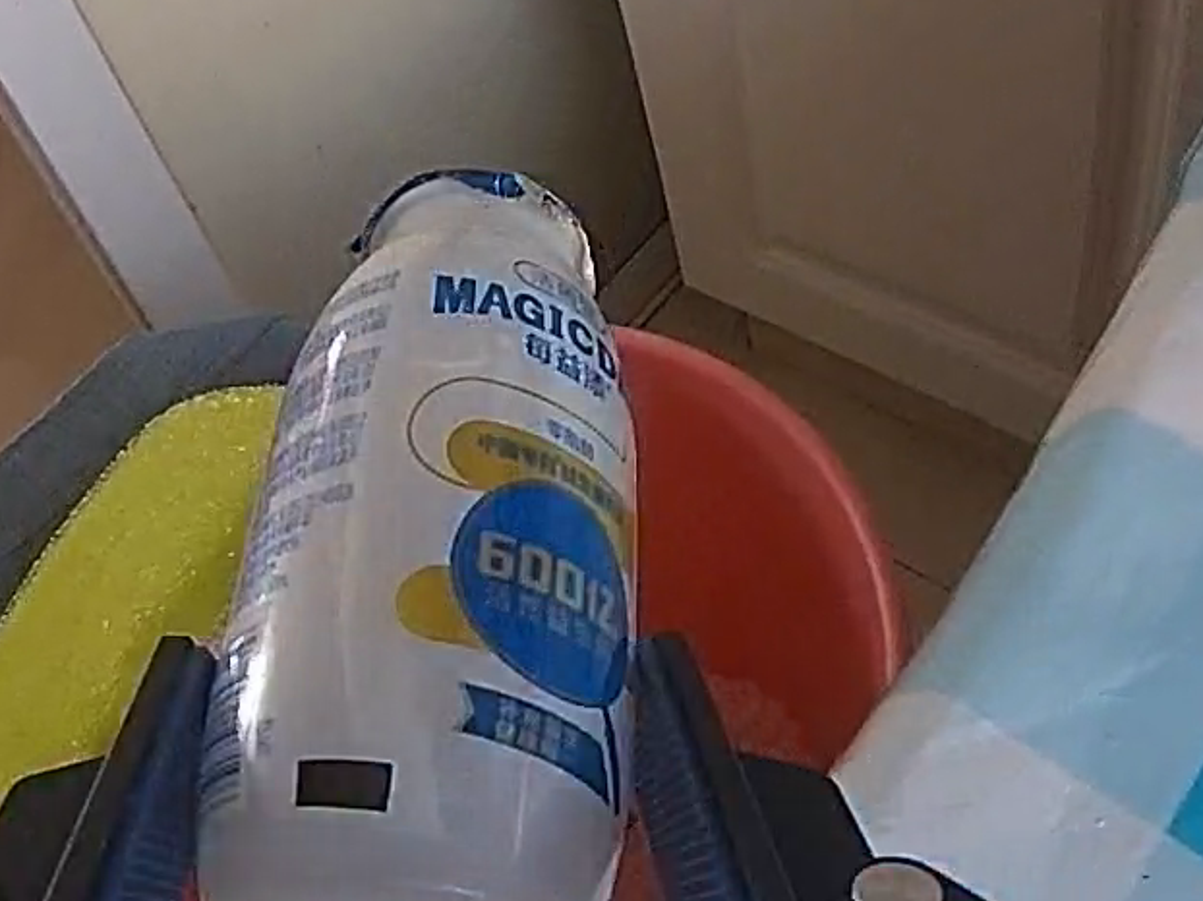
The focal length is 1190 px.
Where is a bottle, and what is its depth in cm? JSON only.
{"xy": [424, 726], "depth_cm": 9.9}
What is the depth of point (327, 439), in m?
0.124
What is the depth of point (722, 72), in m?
0.668
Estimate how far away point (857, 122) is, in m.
0.614
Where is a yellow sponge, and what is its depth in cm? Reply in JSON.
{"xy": [134, 569], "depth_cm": 21.8}
